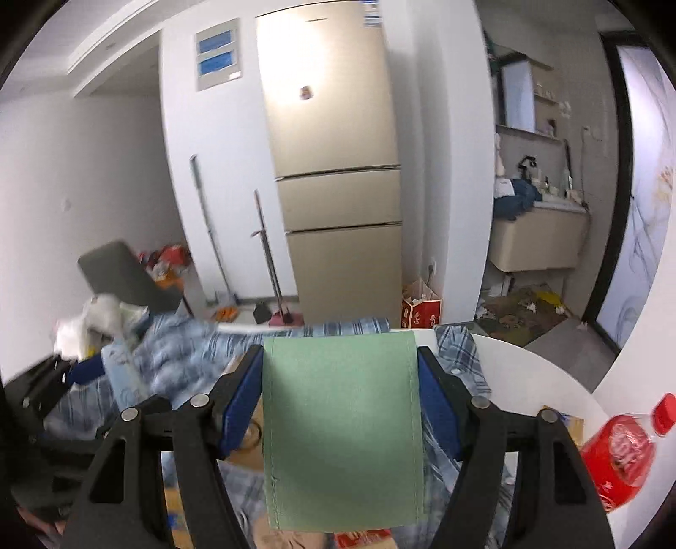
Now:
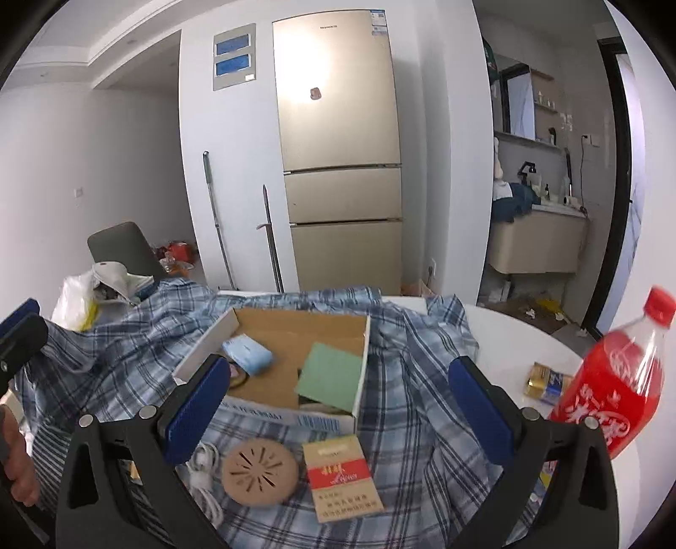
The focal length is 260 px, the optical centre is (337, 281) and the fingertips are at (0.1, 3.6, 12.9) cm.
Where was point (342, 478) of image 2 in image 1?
[366, 539]
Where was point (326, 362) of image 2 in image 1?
[340, 419]
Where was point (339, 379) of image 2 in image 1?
[356, 440]
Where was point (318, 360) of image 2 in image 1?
[332, 416]
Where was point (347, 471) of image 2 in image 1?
[370, 534]
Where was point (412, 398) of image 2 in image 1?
[427, 455]
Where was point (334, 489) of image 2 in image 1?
[358, 546]
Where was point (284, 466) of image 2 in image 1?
[312, 531]
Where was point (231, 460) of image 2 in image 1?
[261, 526]
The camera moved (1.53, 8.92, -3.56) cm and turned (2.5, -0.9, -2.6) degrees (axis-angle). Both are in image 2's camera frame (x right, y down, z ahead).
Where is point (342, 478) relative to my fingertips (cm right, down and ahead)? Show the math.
In image 1: (366, 539)
Lens distortion: too large to triangulate
Depth by eye ~ 18.4 cm
Right of the camera ~ 0.5 cm
Down from the camera ~ 17.7 cm
From the fingertips = (right, down, depth) - fingertips = (0.5, 17.7, 18.4) - (0.1, 3.6, 12.9) = (0.4, 14.1, 5.5) cm
Between the fingers? no
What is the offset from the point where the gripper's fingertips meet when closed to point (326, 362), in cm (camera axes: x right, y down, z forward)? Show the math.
In image 1: (340, 419)
Lens distortion: too large to triangulate
Depth by eye ~ 31.9 cm
Right of the camera ~ -1.3 cm
Down from the camera ~ 10.2 cm
From the fingertips = (right, down, depth) - fingertips = (-1.3, 10.2, 31.9) - (0.1, 3.6, 12.9) = (-1.4, 6.6, 19.0) cm
Between the fingers? no
